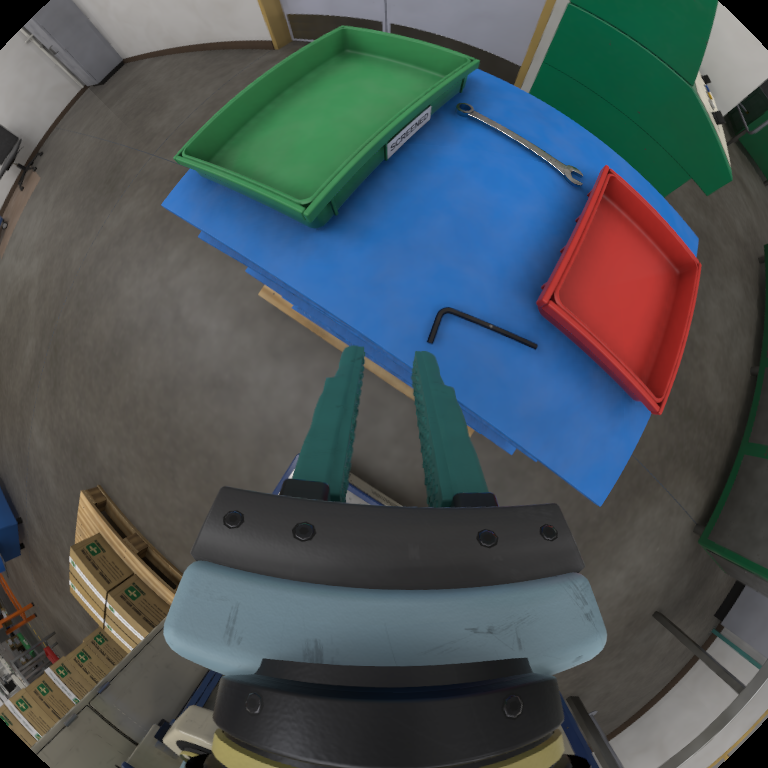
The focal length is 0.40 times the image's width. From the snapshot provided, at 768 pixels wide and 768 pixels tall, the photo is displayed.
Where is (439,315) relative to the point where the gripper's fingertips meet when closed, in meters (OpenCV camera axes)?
(0.044, -0.046, 0.082)

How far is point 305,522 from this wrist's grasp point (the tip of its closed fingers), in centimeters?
12.0

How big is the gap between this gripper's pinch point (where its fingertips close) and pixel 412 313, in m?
0.103

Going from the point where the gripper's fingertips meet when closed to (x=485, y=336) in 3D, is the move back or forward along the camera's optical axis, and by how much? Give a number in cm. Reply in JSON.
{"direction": "forward", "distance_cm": 8.6}

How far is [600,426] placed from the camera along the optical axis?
249 millimetres

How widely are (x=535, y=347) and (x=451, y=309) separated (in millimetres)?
83

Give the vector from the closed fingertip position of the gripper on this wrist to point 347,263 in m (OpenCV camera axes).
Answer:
(-0.035, -0.096, 0.090)

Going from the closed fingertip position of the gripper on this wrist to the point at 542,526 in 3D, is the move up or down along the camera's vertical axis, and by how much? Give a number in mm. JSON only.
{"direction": "down", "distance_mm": 44}

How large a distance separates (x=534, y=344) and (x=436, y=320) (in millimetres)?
91

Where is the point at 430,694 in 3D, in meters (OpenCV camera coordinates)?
(0.005, 0.036, 0.022)

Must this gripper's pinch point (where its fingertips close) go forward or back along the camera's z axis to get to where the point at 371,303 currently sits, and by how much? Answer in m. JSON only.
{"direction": "forward", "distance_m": 0.089}

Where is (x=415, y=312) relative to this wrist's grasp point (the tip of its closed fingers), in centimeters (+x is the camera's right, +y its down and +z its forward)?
(2.4, -4.9, 8.8)

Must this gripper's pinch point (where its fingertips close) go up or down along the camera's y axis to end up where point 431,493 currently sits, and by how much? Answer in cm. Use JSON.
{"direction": "down", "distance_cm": 4.6}

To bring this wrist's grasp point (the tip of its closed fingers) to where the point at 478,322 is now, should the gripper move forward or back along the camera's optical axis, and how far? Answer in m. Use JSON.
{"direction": "forward", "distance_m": 0.081}

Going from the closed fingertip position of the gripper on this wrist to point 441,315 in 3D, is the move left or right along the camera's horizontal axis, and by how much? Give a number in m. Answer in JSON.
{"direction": "right", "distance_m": 0.046}

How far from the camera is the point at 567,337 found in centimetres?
25.1

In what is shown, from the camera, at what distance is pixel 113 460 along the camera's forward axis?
3.511 ft

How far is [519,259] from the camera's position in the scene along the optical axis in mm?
253

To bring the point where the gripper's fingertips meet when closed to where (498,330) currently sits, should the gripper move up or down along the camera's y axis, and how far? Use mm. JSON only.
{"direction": "up", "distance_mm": 34}
